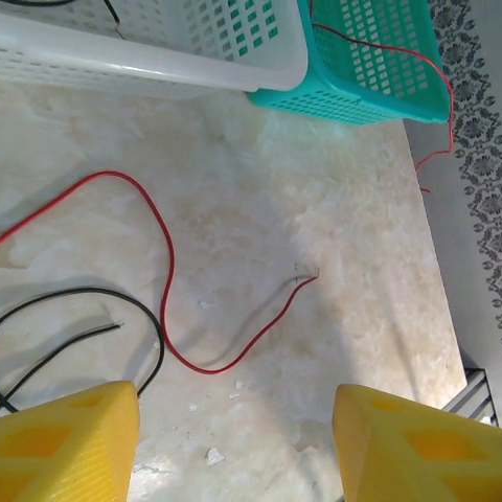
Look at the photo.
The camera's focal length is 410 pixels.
Is the straight-line separation between the teal basket at pixel (345, 91) and the gripper's fingertips at most 40 cm? -> Yes
Should the robot shift its gripper right or left to make more space between the gripper and the white basket at pixel (180, 63)? -> right
To be at the white basket at pixel (180, 63), must the teal basket at pixel (345, 91) go farther from the camera or closer to it? -> closer
